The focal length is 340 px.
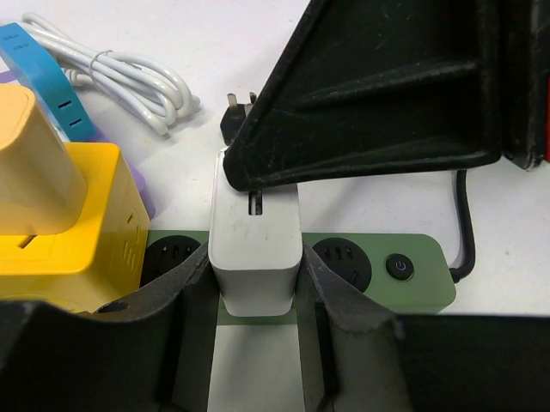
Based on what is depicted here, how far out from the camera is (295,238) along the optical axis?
114mm

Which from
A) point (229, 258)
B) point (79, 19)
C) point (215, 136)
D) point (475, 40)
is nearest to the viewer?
point (475, 40)

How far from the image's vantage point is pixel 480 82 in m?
0.076

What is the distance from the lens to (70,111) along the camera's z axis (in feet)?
0.616

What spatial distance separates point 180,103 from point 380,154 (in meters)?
0.197

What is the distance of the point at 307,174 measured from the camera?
4.19 inches

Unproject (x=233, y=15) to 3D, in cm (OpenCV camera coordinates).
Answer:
(-4.7, -22.5, 38.8)

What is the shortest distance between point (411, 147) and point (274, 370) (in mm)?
140

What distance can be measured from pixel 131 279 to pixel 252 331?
0.075m

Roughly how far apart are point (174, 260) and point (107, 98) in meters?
0.187

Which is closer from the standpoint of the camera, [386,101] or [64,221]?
[386,101]

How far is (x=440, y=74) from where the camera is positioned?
8.0 cm

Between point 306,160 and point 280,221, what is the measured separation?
2.4 cm

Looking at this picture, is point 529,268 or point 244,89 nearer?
point 529,268

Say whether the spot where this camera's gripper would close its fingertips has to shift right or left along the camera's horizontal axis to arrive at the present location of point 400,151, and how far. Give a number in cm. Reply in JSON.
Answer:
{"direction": "right", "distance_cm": 4.2}

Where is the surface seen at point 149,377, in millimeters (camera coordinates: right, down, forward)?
(-23, 32, 62)

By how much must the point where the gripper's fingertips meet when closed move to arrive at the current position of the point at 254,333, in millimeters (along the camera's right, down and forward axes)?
(-5, 53, 41)

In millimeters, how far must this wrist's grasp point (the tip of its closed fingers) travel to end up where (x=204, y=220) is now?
90

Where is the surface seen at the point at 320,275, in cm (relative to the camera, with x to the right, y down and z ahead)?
(1.4, 2.0, 10.1)

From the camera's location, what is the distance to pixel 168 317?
7.1cm

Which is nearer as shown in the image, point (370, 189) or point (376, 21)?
point (376, 21)

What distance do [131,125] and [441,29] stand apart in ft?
0.812

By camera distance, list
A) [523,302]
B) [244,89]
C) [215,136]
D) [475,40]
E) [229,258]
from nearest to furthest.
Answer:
1. [475,40]
2. [229,258]
3. [523,302]
4. [215,136]
5. [244,89]

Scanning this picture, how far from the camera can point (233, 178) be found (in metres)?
0.114

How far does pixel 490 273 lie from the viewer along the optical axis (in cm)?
22.7

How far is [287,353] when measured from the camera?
0.186 m

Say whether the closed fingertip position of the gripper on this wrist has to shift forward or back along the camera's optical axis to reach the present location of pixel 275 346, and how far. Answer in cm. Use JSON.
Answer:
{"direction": "forward", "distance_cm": 3.8}
